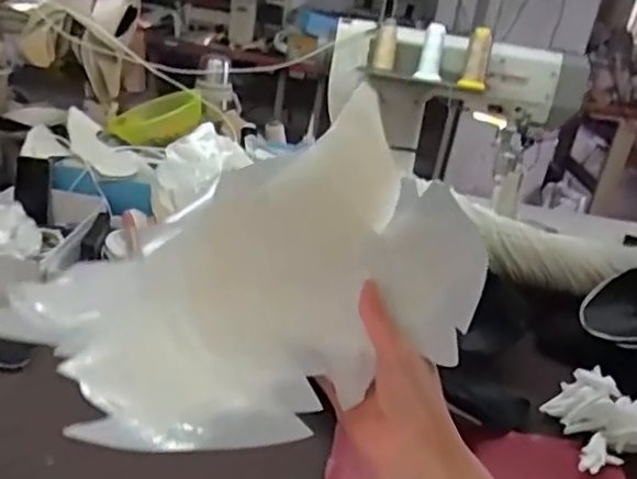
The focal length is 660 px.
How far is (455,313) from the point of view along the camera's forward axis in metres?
0.45

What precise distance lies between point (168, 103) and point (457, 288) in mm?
1356

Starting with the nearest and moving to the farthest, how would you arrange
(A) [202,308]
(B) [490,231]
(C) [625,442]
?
(A) [202,308], (C) [625,442], (B) [490,231]

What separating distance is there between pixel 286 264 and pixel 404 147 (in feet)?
3.94

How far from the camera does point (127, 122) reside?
5.668 ft

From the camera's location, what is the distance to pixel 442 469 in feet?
1.23

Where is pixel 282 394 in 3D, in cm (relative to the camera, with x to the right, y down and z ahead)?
(-2.1, 9.0, 38.6)

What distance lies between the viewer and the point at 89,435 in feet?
1.16

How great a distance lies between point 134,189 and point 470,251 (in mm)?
1027

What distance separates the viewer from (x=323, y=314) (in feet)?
1.47

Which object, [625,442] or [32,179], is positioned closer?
[625,442]

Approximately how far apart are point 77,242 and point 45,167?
29.8cm

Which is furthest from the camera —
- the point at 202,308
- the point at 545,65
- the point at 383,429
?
the point at 545,65

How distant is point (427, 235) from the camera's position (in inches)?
19.35

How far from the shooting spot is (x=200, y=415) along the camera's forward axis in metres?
0.38

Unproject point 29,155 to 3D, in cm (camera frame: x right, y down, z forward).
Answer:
(-61.8, -18.0, 141.9)

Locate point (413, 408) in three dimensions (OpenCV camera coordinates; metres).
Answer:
(0.056, 0.099, 0.389)

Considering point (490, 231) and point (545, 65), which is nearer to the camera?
point (490, 231)

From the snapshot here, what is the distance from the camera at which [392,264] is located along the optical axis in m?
0.48

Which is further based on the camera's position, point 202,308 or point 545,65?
point 545,65

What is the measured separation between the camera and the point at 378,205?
0.50 m

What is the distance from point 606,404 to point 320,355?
0.73 meters

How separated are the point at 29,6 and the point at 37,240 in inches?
24.14
